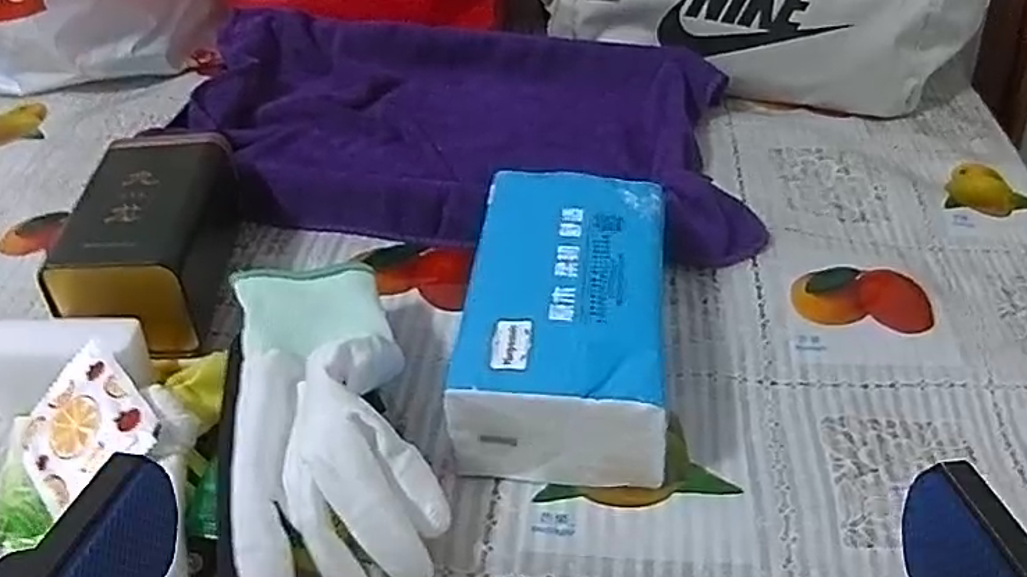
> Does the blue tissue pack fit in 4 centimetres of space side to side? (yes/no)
No
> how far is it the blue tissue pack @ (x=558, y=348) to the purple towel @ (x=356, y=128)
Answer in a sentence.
The distance of the blue tissue pack @ (x=558, y=348) from the purple towel @ (x=356, y=128) is about 29.6 centimetres.
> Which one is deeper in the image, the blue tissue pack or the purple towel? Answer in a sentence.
Looking at the purple towel and the blue tissue pack, the one further back is the purple towel.
